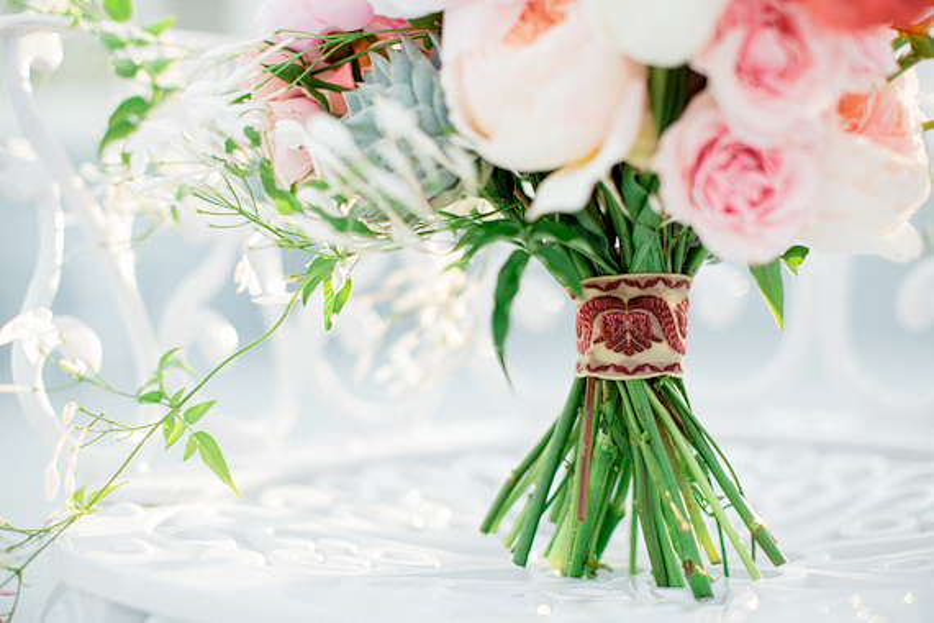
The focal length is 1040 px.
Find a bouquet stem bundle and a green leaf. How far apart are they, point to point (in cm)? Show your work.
Bouquet stem bundle: pixel (633, 482), depth ≈ 48.2 cm
Green leaf: pixel (507, 300), depth ≈ 41.8 cm
Offset across the image ≈ 10.4 cm
Depth offset = 48.2 − 41.8 = 6.4 cm
Total distance = √(offset across the image² + depth offset²) = √(10.4² + 6.4²) = 12.2 cm
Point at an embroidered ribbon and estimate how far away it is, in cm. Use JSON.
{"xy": [633, 327], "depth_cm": 47.6}
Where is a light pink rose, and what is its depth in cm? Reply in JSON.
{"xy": [872, 174], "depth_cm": 38.1}
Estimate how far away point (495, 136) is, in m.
0.37
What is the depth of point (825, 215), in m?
0.38
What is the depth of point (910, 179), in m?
0.39
